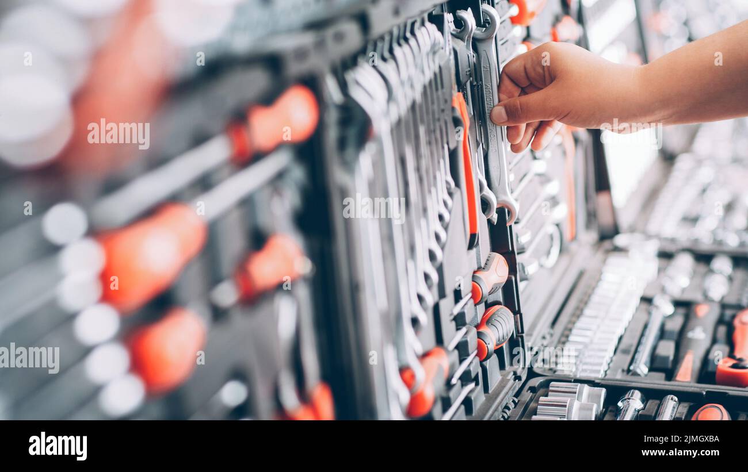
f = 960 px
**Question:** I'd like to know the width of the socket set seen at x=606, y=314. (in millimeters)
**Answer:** about 53mm

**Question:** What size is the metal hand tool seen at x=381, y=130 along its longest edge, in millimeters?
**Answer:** about 248mm

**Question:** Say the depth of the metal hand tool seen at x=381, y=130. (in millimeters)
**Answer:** about 682mm

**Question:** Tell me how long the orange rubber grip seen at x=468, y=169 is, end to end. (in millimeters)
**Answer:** about 132mm

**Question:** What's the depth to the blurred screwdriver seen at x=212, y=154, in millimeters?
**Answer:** about 601mm

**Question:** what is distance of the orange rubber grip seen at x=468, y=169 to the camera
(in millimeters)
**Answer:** about 824mm

